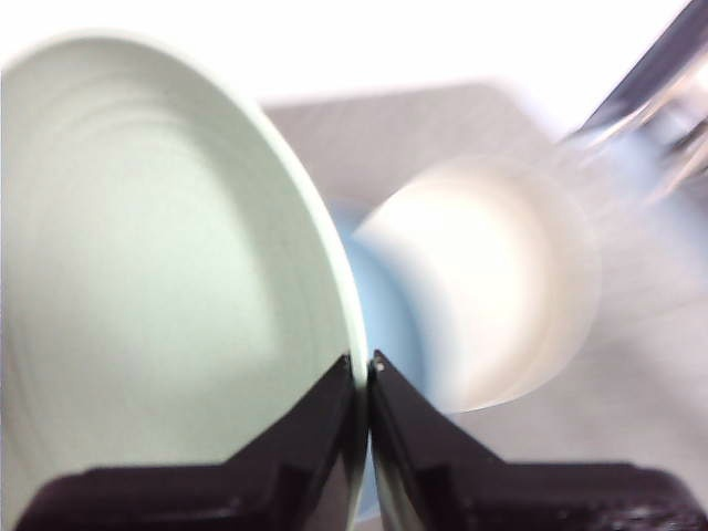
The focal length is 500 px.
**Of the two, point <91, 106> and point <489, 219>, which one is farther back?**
point <489, 219>

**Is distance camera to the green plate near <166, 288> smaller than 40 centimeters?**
yes

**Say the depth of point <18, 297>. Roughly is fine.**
~17 centimeters

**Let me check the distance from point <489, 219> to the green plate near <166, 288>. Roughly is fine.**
~33 centimeters

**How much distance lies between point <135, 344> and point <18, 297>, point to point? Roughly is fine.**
~5 centimeters

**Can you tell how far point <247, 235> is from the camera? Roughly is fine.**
~15 centimeters

